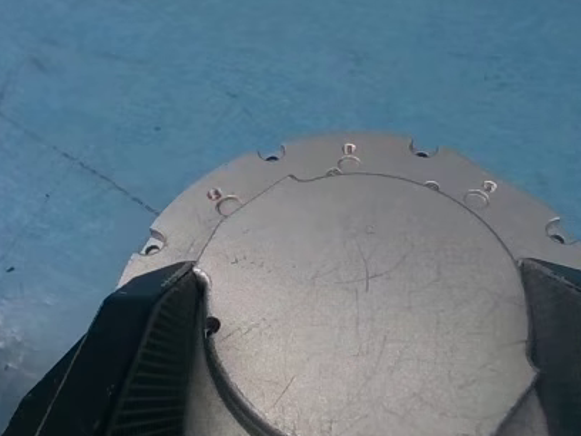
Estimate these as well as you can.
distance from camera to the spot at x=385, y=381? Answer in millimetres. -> 87 millimetres.
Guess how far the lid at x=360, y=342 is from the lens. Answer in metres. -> 0.091 metres.
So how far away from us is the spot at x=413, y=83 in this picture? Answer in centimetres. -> 18.9 centimetres.
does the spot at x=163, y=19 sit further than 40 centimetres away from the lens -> No.
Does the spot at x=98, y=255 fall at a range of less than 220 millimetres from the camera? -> Yes.
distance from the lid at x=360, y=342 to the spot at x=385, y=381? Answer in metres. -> 0.007 metres.
